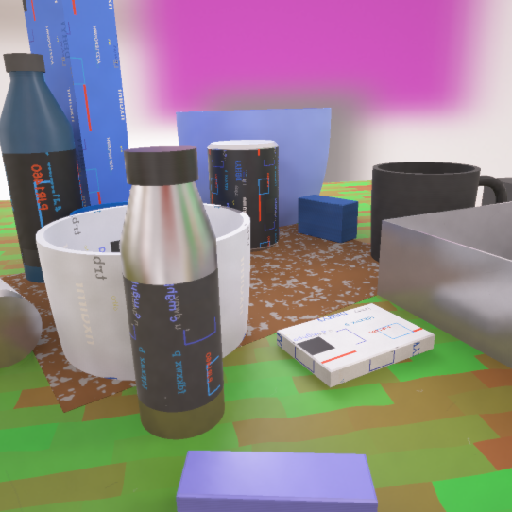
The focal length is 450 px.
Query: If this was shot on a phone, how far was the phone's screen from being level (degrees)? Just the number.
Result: 72
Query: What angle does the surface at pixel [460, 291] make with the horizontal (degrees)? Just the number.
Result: 90
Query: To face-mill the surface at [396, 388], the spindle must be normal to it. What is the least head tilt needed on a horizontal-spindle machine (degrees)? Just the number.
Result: 90
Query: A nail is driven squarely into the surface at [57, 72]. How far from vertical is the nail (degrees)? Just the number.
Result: 90
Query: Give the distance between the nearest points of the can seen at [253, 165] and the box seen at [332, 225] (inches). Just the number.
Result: 1.4
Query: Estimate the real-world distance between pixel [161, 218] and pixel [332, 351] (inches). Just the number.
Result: 5.2
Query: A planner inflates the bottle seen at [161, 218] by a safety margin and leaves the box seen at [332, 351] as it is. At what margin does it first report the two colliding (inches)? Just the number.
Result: 2.1
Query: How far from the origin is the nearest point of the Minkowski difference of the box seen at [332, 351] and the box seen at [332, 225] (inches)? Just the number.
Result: 7.1
